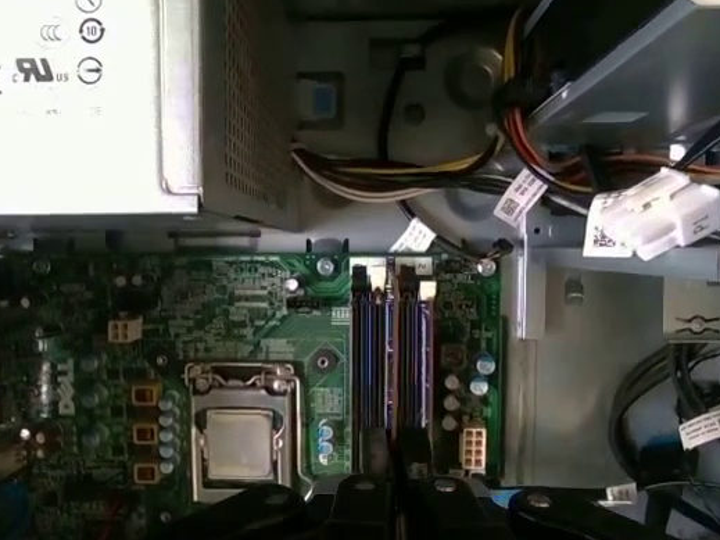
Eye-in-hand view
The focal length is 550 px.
Judging by eye, the spot at (423, 335) is 22.5 cm from the camera.
The distance from the spot at (219, 519) to the spot at (65, 500) is 20.4 cm.
The camera depth at the spot at (348, 231) is 25.6 cm.
Measured from the camera, the spot at (219, 519) is 9.8 cm away.
Of the spot at (591, 529) and the spot at (110, 243), the lower depth value goes to the spot at (591, 529).
The distance separating the spot at (423, 335) and the spot at (348, 231) is roughly 6.3 cm.
